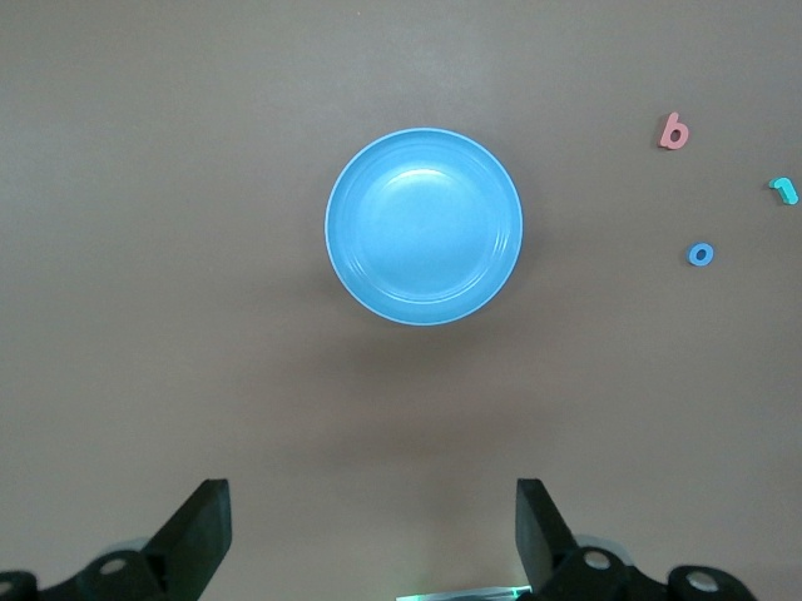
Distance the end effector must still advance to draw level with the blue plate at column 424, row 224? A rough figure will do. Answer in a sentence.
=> The blue plate at column 424, row 224 lies ahead of the gripper tips, along the gripper axis, by 14 inches.
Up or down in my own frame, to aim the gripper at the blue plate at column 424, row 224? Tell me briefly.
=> Move the gripper up.
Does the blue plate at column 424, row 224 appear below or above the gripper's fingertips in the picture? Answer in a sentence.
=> In the picture, the blue plate at column 424, row 224 is above the gripper's fingertips.
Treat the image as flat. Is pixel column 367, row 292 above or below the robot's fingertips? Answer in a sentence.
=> Pixel column 367, row 292 appears above the robot's fingertips in the image.
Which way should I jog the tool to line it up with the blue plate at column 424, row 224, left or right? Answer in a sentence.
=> The blue plate at column 424, row 224 is positioned to the gripper's right.
